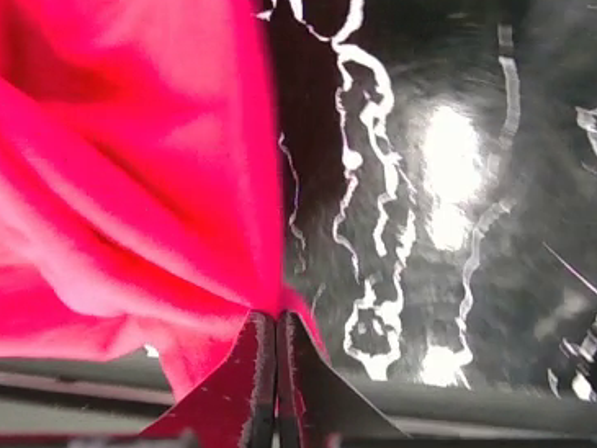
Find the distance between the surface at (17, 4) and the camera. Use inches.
9.1 inches
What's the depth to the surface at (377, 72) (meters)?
0.222 meters
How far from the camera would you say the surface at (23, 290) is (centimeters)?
26.0 centimeters
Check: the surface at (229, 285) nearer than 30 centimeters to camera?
Yep
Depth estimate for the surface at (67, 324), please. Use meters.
0.258 meters
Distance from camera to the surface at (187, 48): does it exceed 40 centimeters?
Nope
